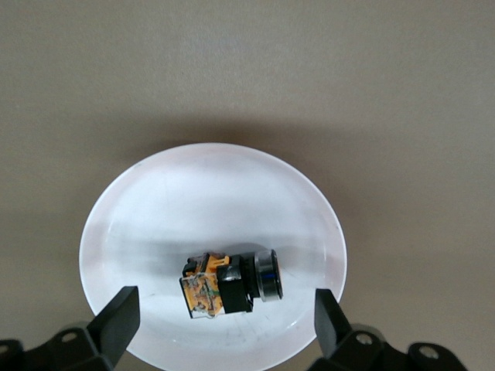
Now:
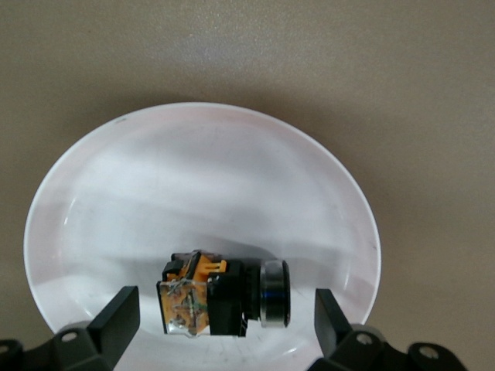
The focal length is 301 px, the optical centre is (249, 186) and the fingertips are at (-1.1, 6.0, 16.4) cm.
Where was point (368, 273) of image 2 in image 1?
[338, 252]
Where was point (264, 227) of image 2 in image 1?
[254, 227]
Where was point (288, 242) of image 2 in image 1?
[274, 236]
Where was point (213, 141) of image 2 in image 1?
[204, 169]
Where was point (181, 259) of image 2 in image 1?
[195, 260]
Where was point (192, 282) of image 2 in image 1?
[205, 274]
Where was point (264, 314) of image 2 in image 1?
[262, 291]
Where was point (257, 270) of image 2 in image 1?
[252, 259]
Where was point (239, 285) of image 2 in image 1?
[240, 272]
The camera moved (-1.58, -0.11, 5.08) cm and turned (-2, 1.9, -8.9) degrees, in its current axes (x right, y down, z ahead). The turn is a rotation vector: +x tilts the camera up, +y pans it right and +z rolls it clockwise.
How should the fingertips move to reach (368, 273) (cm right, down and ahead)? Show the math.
Same point in image 1: (338, 252)
Lens distortion: small
Without the rotation = (338, 252) rotated by (2, -1.9, 8.9) degrees = (316, 253)
Shift in x = 316 − 368 = -52 px
Pixels from centre = 316 − 249 = 67 px
Depth = (focal length × move right − pixels from centre × move ahead) ÷ shift = (301 × (-1.58) − 67 × 5.08) ÷ (-52) = (-475.58 − 340.36) ÷ (-52) = -815.94 ÷ (-52) = 15.7 cm
Right of the camera = (x − centre x) × depth ÷ focal length = (368 − 249) × 15.7 ÷ 301 = 6.2 cm
Down from the camera = (y − centre y) × depth ÷ focal length = (273 − 186) × 15.7 ÷ 301 = 4.5 cm
Offset = (right, down, depth) − fingertips = (6.2, 4.5, 15.7) − (-1.1, 6.0, 16.4) = (7.3, -1.5, -0.7) cm
Is that point where the fingertips would close? no
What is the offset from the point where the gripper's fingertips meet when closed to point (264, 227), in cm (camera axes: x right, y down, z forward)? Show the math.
Same point in image 1: (254, 227)
Lens distortion: small
Without the rotation = (254, 227) rotated by (2, -1.9, 8.9) degrees = (238, 216)
Shift in x = 238 − 264 = -26 px
Pixels from centre = 238 − 249 = -11 px
Depth = (focal length × move right − pixels from centre × move ahead) ÷ shift = (301 × (-1.58) − (-11) × 5.08) ÷ (-26) = (-475.58 − (-55.88)) ÷ (-26) = -419.7 ÷ (-26) = 16.1 cm
Right of the camera = (x − centre x) × depth ÷ focal length = (264 − 249) × 16.1 ÷ 301 = 0.8 cm
Down from the camera = (y − centre y) × depth ÷ focal length = (227 − 186) × 16.1 ÷ 301 = 2.2 cm
Offset = (right, down, depth) − fingertips = (0.8, 2.2, 16.1) − (-1.1, 6.0, 16.4) = (1.9, -3.8, -0.3) cm
Is that point where the fingertips would close? no
